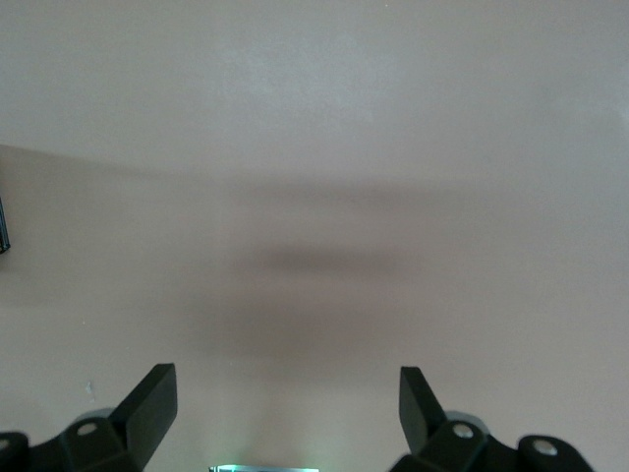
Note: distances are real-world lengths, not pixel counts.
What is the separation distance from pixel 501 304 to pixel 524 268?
0.064 meters

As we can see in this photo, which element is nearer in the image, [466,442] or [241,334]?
[466,442]

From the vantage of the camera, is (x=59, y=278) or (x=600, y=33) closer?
(x=600, y=33)

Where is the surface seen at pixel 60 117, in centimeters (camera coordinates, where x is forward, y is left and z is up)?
(50.9, 34.7, 16.2)

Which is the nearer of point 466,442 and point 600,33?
point 466,442

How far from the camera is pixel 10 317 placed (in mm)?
593

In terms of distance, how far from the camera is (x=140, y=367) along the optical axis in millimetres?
617

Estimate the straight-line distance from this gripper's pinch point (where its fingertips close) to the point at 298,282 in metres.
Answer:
0.413

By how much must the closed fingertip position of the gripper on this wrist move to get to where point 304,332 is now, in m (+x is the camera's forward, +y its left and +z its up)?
(0.436, 0.009, -0.090)

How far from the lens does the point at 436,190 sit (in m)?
0.537

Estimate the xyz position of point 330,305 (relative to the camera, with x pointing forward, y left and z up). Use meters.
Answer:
(0.587, -0.021, -0.104)

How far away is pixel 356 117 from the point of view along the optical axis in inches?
20.07

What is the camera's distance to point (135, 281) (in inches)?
22.66

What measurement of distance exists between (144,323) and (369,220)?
15.08 inches

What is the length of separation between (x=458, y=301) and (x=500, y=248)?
0.102 meters

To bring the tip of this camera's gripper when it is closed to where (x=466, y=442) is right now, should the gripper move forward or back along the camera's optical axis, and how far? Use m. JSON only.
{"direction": "back", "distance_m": 0.063}

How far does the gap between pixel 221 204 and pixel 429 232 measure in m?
0.303

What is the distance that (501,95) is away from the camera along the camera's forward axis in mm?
503

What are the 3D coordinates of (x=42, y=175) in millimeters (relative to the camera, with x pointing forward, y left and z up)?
(532, 387, 88)

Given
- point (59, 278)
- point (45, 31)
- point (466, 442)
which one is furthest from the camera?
point (59, 278)

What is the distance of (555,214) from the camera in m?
0.547

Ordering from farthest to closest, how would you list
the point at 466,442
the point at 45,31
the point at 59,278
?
the point at 59,278, the point at 45,31, the point at 466,442

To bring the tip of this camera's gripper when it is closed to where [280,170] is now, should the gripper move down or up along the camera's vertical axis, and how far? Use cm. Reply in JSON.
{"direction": "up", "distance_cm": 15.3}

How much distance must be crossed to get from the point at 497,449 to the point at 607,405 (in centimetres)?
73.0

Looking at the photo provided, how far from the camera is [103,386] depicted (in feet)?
2.061

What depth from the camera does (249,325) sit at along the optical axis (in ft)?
1.956

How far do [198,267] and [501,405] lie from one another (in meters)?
0.551
